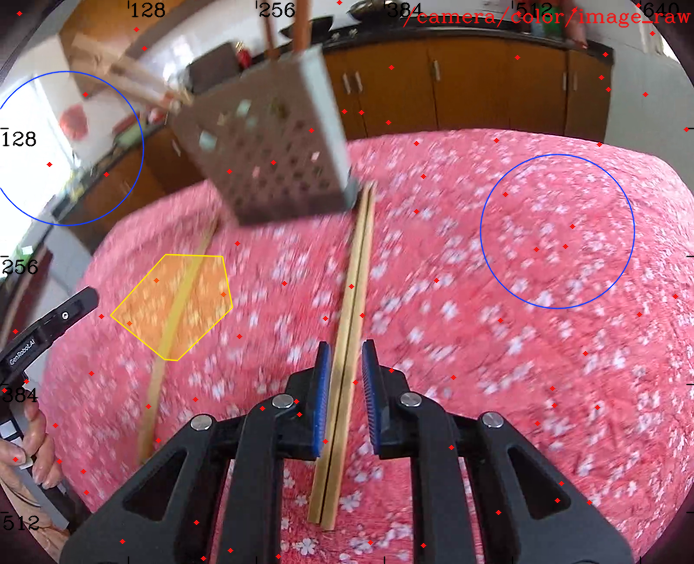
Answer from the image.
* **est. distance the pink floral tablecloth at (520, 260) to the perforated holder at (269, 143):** 0.20 m
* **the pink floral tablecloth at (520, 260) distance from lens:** 0.15 m
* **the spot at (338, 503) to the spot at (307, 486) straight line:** 0.02 m
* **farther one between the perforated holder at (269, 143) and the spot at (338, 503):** the perforated holder at (269, 143)
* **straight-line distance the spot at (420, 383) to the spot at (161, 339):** 0.21 m
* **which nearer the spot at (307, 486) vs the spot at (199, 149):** the spot at (307, 486)
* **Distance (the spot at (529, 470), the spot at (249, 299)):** 0.19 m
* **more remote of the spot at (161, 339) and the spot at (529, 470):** the spot at (161, 339)
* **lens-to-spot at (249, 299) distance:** 0.19 m
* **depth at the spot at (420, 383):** 0.13 m
